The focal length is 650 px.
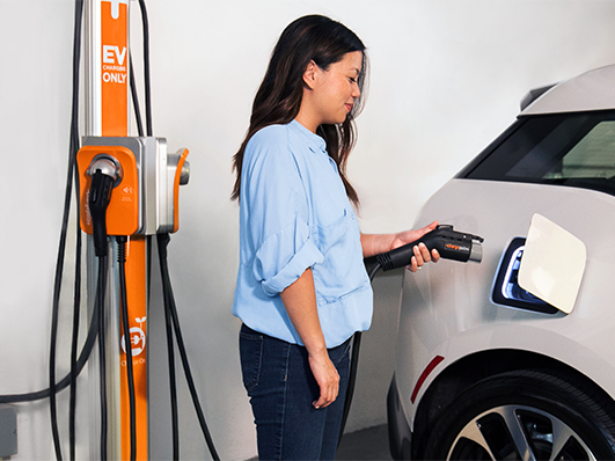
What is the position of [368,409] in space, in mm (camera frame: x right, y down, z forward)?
(317, 928, 3376)

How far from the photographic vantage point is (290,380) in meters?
1.39

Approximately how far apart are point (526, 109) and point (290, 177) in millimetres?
1157

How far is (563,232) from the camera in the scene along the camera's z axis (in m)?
1.76

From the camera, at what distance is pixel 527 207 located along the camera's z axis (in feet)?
6.25

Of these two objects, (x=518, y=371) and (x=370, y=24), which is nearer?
(x=518, y=371)

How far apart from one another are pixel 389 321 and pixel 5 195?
2.02 m

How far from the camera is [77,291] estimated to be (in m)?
1.87

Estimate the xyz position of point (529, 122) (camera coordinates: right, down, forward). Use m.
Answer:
(0.72, -0.35, 2.13)

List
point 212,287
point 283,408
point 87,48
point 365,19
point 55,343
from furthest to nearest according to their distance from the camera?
point 365,19, point 212,287, point 55,343, point 87,48, point 283,408

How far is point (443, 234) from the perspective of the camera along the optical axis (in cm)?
173

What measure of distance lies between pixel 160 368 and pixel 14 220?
31.1 inches

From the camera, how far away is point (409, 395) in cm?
211

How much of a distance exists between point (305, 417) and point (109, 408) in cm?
63

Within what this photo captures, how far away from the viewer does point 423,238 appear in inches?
68.0

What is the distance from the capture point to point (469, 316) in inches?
75.7

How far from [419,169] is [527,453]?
6.50 ft

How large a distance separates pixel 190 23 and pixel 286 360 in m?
1.58

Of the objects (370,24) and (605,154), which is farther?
(370,24)

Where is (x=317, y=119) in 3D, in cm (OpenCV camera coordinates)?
(2, -26, 151)

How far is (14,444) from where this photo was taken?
2.14 metres

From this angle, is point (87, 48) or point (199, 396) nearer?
point (87, 48)

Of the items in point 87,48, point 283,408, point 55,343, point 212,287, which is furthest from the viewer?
point 212,287
